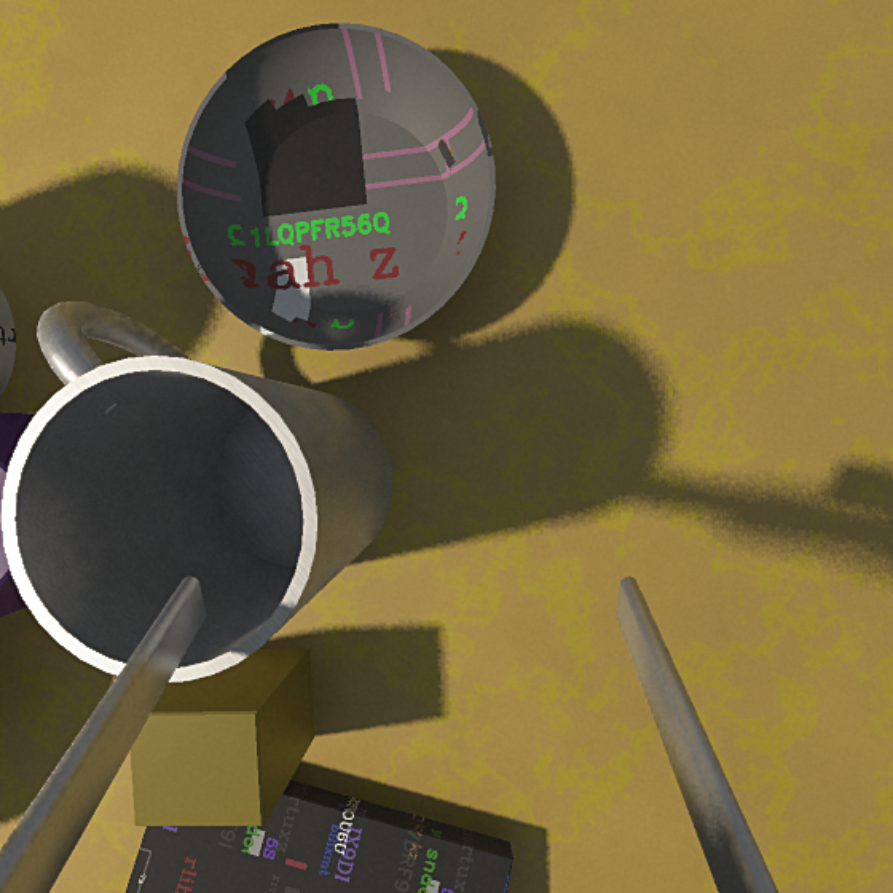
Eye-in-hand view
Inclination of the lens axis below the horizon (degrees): 86
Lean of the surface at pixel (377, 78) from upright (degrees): 40
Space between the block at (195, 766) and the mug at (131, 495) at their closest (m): 0.029
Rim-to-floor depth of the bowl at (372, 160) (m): 0.022
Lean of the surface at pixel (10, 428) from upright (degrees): 0
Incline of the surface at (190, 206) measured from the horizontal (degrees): 70
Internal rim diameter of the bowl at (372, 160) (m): 0.103
